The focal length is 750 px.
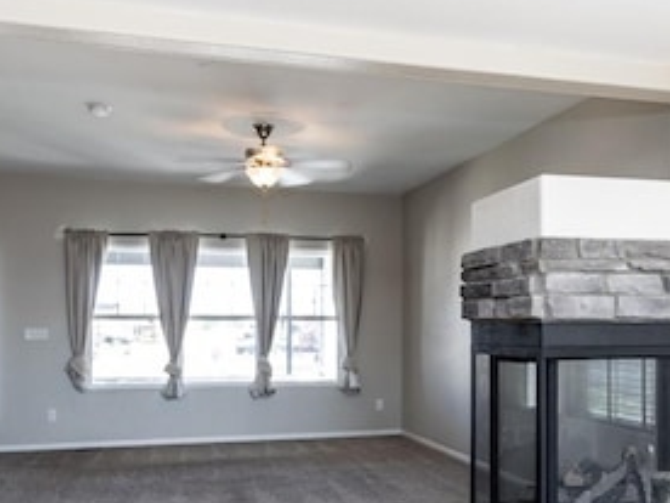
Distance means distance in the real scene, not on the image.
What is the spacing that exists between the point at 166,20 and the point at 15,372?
18.2ft

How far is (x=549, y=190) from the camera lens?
283 centimetres

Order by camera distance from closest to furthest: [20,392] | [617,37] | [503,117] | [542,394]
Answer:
1. [542,394]
2. [617,37]
3. [503,117]
4. [20,392]

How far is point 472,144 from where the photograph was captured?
6176 millimetres

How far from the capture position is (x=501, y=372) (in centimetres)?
316

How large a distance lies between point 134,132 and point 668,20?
4.04 m

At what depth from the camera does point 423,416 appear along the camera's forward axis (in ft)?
25.0

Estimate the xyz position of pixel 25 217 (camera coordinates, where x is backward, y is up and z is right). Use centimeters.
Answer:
(-763, 29, -305)

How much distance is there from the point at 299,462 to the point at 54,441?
2.68 m

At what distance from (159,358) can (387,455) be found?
8.70 feet

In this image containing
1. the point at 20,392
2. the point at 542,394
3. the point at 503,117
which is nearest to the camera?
the point at 542,394

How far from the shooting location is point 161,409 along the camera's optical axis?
7.75 meters

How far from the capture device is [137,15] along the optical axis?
301cm

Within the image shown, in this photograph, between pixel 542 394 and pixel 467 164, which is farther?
pixel 467 164

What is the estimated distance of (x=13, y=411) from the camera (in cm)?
745

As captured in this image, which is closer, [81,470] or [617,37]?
[617,37]

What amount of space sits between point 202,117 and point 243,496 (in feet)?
8.91

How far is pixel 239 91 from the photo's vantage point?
4.86 m

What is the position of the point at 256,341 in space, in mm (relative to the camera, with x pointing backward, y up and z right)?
(-7983, -989, -835)

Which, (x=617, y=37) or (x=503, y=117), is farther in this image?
(x=503, y=117)

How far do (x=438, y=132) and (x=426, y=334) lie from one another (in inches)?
98.4

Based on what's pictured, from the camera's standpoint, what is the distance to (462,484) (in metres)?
5.54

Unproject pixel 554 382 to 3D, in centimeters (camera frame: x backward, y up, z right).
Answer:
(-279, -51, 84)
